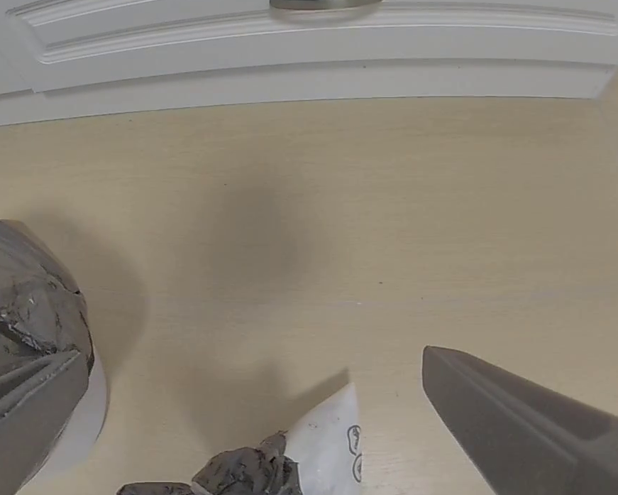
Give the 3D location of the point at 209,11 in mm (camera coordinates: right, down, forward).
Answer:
(-92, -228, 300)

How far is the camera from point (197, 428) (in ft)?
1.100

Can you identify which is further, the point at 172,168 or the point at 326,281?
the point at 172,168

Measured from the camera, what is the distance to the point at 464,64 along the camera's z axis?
0.386 m

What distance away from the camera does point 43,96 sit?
0.404 meters

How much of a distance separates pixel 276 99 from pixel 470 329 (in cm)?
35.0

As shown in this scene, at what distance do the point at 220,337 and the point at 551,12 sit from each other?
1.572 feet

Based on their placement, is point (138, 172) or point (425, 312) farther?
point (138, 172)

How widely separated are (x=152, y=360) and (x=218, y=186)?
208 mm

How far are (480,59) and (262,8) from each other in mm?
259

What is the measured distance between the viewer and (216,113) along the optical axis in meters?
0.453

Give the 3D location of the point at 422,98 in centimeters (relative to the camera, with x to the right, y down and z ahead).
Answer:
(15.3, -18.7, 44.9)

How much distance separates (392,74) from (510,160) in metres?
0.177

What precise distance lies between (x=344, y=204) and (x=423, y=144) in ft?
0.416

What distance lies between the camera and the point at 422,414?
1.105ft

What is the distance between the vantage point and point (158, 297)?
37.9cm

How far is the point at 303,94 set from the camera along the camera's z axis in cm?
44.0

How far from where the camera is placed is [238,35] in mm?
332

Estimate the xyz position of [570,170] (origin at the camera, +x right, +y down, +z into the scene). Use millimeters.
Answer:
(331, -81, 412)

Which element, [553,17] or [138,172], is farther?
[138,172]

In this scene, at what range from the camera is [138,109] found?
0.451 meters
